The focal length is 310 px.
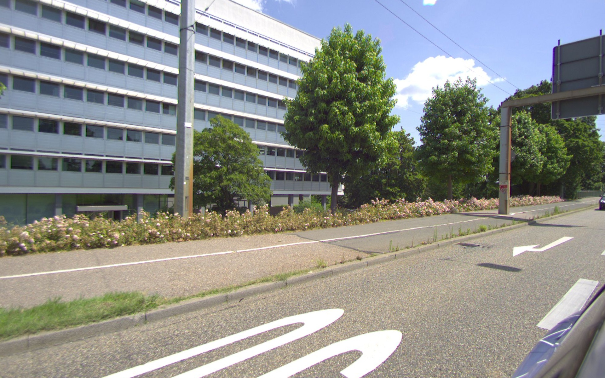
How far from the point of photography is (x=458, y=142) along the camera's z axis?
18314mm

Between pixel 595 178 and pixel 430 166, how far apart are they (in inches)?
3138

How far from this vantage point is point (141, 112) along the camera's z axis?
34406 mm

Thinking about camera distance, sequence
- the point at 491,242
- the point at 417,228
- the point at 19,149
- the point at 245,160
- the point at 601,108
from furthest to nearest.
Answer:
the point at 19,149 → the point at 245,160 → the point at 601,108 → the point at 417,228 → the point at 491,242

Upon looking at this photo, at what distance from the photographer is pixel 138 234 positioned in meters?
7.37

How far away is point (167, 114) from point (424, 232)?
3403 centimetres

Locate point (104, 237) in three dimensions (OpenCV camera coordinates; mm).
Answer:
(-4191, 1088, 6770)

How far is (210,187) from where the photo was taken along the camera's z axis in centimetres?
2374

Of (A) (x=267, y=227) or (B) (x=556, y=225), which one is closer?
(A) (x=267, y=227)

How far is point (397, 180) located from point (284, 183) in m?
16.3

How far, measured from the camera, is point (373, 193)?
3672 cm

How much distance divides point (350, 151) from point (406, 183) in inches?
1017

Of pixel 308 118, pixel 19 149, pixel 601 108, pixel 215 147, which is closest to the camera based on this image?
pixel 308 118

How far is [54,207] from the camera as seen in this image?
31205 mm

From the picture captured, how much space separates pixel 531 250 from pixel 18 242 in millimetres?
11244

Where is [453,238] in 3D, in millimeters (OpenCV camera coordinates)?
(4315, 1423, 8720)

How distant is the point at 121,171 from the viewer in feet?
109

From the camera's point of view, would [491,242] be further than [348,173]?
No

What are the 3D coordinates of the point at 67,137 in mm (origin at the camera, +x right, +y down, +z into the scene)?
(-22330, -4493, 30245)

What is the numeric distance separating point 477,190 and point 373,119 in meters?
48.3

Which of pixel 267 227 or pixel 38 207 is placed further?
pixel 38 207

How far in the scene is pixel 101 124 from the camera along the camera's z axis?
3201 cm

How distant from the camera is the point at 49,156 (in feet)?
96.4
